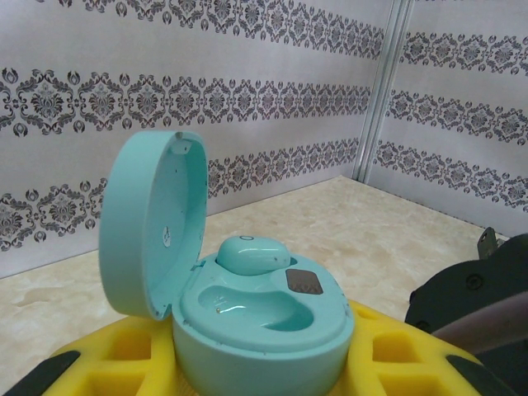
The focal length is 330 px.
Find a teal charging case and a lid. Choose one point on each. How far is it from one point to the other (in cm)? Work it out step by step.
Teal charging case: pixel (262, 319), depth ≈ 7.1 cm
Lid: pixel (173, 223), depth ≈ 8.9 cm
Gap across the image ≈ 3.1 cm
Depth gap = 8.9 − 7.1 = 1.8 cm
Distance = √(gap across the image² + depth gap²) = √(3.1² + 1.8²) = 3.6 cm
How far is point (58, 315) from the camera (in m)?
0.345
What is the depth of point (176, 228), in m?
0.093
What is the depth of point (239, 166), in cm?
60.7
